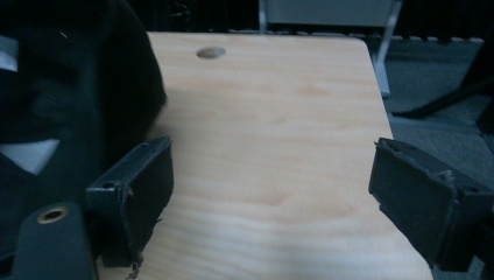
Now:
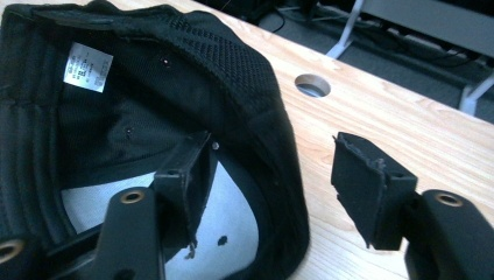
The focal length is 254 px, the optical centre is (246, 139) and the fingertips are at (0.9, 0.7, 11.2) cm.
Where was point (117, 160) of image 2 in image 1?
[43, 126]
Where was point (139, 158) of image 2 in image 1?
[61, 123]
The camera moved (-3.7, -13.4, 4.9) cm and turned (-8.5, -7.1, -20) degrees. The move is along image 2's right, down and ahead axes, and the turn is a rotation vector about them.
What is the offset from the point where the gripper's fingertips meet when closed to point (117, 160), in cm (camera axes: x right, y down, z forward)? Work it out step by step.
In image 1: (43, 126)
Lens distortion: small
With the camera's turn undone = (43, 126) rotated by (8.5, 7.1, 20) degrees = (105, 30)
Parallax in y = 30 - 160 = -130 px
Pixels from centre = 30 - 139 = -109 px
Depth = (focal length × move down - pixels from centre × move ahead) / parallax = (254 × (-13.4) - (-109) × 4.9) / (-130) = (-3403.6 - (-534.1)) / (-130) = -2869.5 / (-130) = 22.1 cm
Right of the camera = (x - centre x) × depth / focal length = (117 - 246) × 22.1 / 254 = -11.2 cm
Down from the camera = (y - centre y) × depth / focal length = (160 - 139) × 22.1 / 254 = 1.8 cm
Offset = (right, down, depth) - fingertips = (-11.2, 1.8, 22.1) - (0.9, 0.7, 11.2) = (-12.1, 1.1, 10.9) cm
Is that point where the fingertips would close? no
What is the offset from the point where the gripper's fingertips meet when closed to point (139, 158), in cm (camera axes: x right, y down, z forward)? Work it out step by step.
In image 1: (61, 123)
Lens distortion: small
With the camera's turn undone = (61, 123) rotated by (8.5, 7.1, 20) degrees = (121, 33)
Parallax in y = 33 - 158 = -125 px
Pixels from centre = 33 - 139 = -106 px
Depth = (focal length × move down - pixels from centre × move ahead) / parallax = (254 × (-13.4) - (-106) × 4.9) / (-125) = (-3403.6 - (-519.4)) / (-125) = -2884.2 / (-125) = 23.1 cm
Right of the camera = (x - centre x) × depth / focal length = (139 - 246) × 23.1 / 254 = -9.7 cm
Down from the camera = (y - centre y) × depth / focal length = (158 - 139) × 23.1 / 254 = 1.7 cm
Offset = (right, down, depth) - fingertips = (-9.7, 1.7, 23.1) - (0.9, 0.7, 11.2) = (-10.6, 1.0, 11.9) cm
Is that point where the fingertips would close? no
